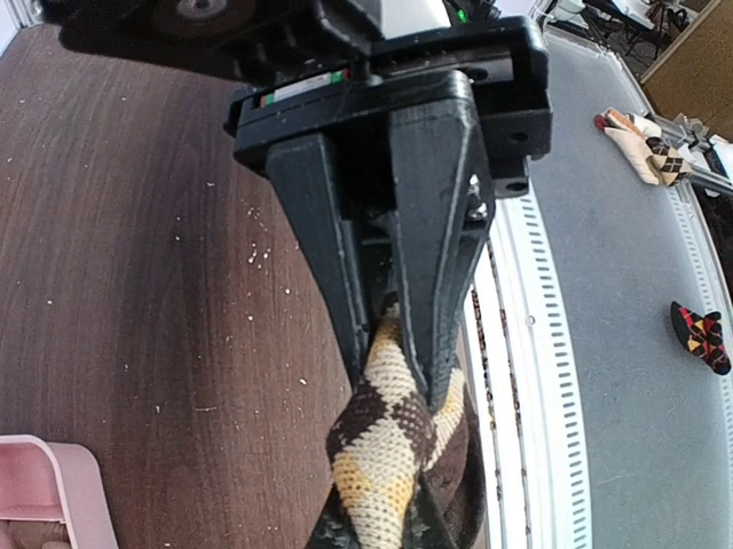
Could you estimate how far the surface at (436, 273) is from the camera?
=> 9.1 cm
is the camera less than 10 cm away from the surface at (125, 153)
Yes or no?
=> no
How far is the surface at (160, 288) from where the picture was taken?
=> 31.8 cm
